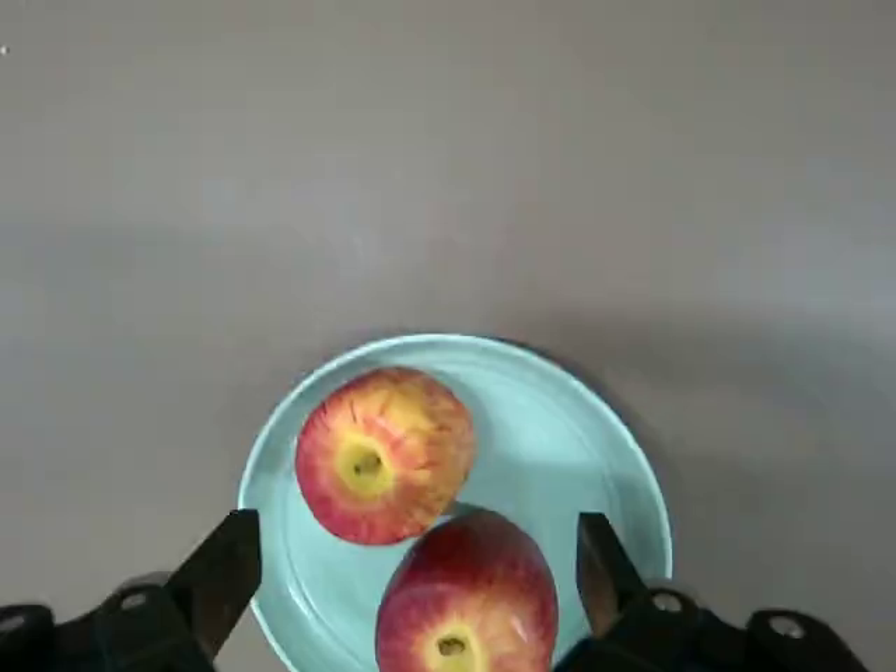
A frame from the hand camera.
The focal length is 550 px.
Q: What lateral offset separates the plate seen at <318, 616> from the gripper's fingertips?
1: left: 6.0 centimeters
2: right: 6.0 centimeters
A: 1: left: 6.0 centimeters
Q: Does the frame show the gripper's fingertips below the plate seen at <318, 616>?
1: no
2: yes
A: 1: no
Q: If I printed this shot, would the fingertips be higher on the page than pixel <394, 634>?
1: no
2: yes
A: 2: yes
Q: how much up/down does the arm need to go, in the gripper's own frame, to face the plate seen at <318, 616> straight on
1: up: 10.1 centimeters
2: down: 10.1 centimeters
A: 2: down: 10.1 centimeters
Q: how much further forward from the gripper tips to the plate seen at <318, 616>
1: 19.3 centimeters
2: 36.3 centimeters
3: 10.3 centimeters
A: 3: 10.3 centimeters
